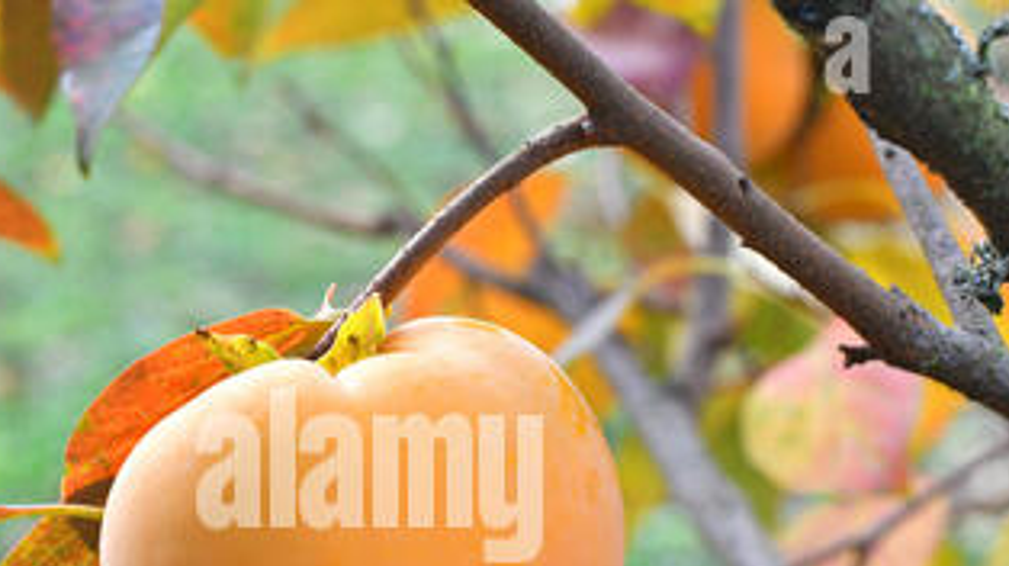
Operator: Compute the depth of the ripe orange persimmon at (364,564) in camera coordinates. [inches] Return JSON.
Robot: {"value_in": 14.4}
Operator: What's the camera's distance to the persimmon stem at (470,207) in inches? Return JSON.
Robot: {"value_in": 15.5}
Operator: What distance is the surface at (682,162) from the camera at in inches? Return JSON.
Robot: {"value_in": 15.2}
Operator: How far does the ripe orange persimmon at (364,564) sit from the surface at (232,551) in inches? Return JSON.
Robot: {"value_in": 0.7}
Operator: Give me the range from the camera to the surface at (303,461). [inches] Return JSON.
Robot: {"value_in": 14.6}
